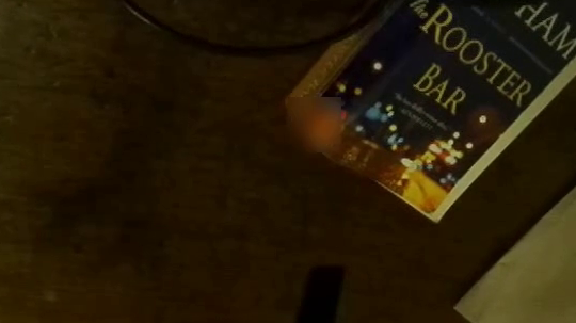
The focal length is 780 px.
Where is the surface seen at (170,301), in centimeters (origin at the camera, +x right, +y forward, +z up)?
(-7.0, 49.3, -8.6)

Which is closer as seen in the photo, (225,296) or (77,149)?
(77,149)

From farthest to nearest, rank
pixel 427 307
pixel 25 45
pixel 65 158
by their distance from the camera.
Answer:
pixel 427 307
pixel 65 158
pixel 25 45

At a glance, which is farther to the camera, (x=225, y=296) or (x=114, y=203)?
(x=225, y=296)

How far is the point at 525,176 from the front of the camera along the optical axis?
47.4 cm

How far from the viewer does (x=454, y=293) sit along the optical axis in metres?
0.51

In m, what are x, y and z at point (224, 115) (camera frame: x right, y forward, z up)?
(-0.033, 0.442, 0.025)

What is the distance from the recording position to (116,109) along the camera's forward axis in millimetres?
435

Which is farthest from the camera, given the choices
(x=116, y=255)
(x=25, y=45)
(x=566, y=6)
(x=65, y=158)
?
(x=116, y=255)

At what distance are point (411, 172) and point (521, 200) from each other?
3.88 inches

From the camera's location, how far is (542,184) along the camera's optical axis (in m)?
0.48

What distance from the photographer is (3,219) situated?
45.7 cm

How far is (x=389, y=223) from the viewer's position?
19.01 inches

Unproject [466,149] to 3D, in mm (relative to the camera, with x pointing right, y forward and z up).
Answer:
(100, 427, 7)

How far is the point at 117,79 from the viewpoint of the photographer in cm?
42.8

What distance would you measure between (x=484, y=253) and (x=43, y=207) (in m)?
0.27

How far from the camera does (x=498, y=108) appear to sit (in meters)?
0.41

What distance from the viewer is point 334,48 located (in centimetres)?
41.7

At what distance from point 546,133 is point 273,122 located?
165 millimetres

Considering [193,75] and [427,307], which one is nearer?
[193,75]

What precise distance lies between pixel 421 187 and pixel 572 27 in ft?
0.39

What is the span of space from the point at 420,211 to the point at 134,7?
187mm

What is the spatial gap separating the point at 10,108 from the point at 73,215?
6.9 centimetres
